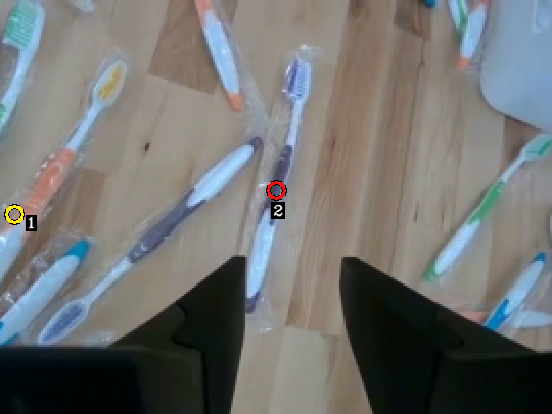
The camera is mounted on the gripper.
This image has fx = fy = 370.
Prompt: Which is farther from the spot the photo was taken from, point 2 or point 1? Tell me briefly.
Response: I think point 2.

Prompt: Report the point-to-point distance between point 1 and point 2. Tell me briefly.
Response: About 16.4 cm.

